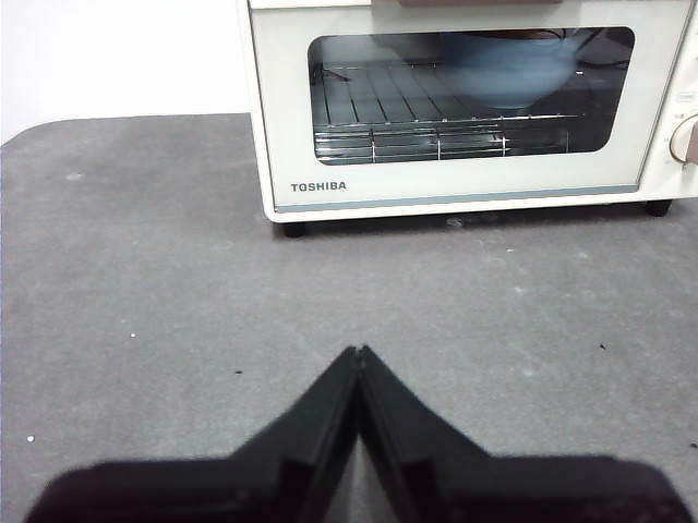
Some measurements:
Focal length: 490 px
Operator: How far is the blue bowl at <507, 68> located from pixel <157, 398> in centimeters?
Robot: roughly 29.5 cm
Operator: which one closer to camera, the blue bowl at <507, 68> or pixel <157, 398>?
Robot: Pixel <157, 398> is closer.
Operator: Range to pixel <254, 440> in centimeters?
Robot: 8.5 cm from the camera.
Operator: I'd like to know the distance between pixel <49, 191> and pixel <179, 20>. (Unit: centimeters)
Robot: Close to 28.3 cm.
Operator: Range to pixel <53, 195> in centimeters?
Robot: Approximately 46.8 cm.
Operator: Which is closer: pixel <49, 191>, pixel <179, 20>?
Robot: Going with pixel <49, 191>.
